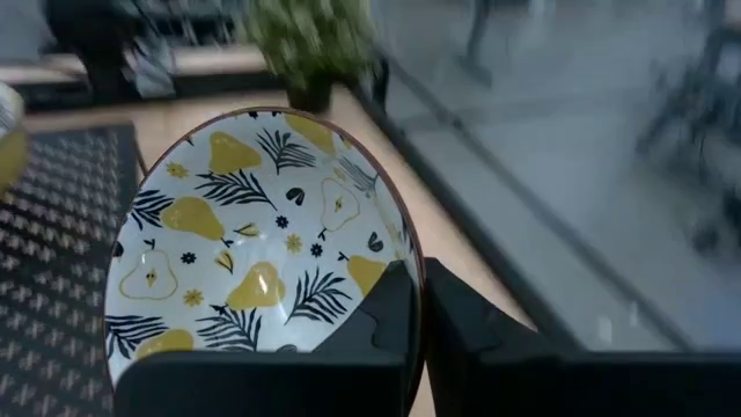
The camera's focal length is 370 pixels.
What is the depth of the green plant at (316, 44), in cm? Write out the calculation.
True size ≈ 14.6 cm
Endpoints: (256, 44), (369, 44)
Apparent size = 369 − 256 = 113 px
Distance = focal length × true size / apparent size = 370 × 14.6 / 113 = 47.8 cm
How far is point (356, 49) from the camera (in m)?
0.481
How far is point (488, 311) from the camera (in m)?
0.071
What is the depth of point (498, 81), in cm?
274.8
